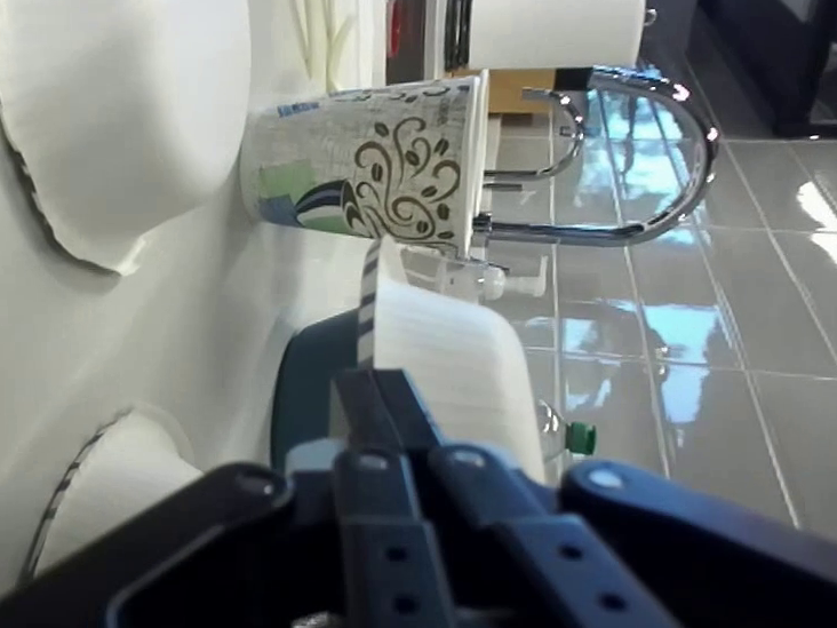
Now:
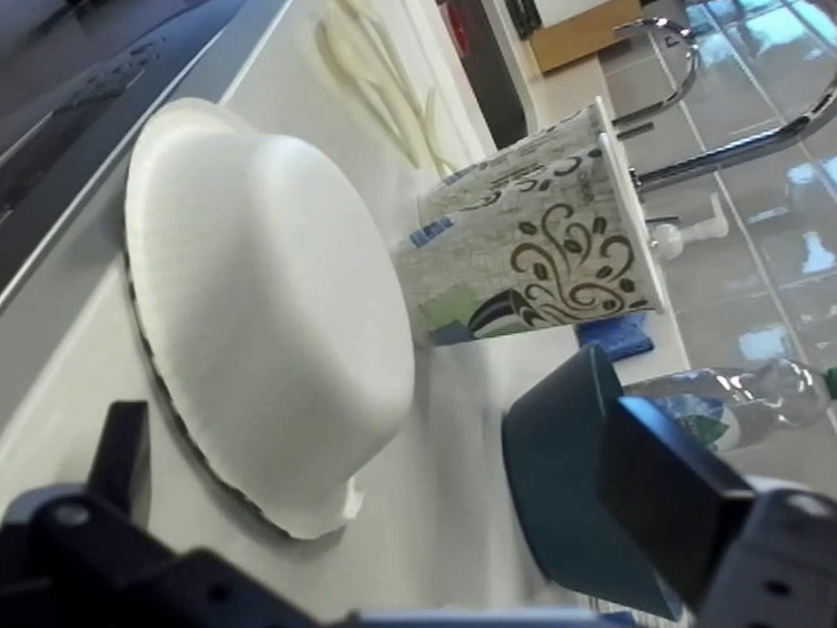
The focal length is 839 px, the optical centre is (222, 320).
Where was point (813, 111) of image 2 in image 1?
[648, 223]
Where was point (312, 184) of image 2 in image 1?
out of view
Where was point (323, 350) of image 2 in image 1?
[153, 60]
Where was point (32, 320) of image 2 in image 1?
out of view
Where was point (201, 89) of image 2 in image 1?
out of view
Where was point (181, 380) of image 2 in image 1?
[5, 17]
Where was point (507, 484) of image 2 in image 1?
[274, 387]
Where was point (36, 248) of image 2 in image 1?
out of view
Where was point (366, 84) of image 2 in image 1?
out of view
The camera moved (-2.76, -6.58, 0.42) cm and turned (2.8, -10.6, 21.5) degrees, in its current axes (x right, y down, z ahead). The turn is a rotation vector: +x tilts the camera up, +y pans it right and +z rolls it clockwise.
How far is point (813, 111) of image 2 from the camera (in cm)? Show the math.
Match in image 1: (648, 223)
Lens distortion: small
Without the rotation = (648, 223) rotated by (-2.8, 10.6, -21.5) degrees = (789, 59)
Shift in y = 59 - 111 = -52 px
Pixels from centre = 59 - 320 = -261 px
Depth = (focal length * move down - pixels from centre * move ahead) / shift = (839 * (-6.58) - (-261) * 0.42) / (-52) = (-5520.62 - (-109.62)) / (-52) = -5411 / (-52) = 104.1 cm
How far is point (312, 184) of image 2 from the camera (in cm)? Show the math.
Match in image 1: out of view, so can't triangulate
Depth ~ 26.5 cm
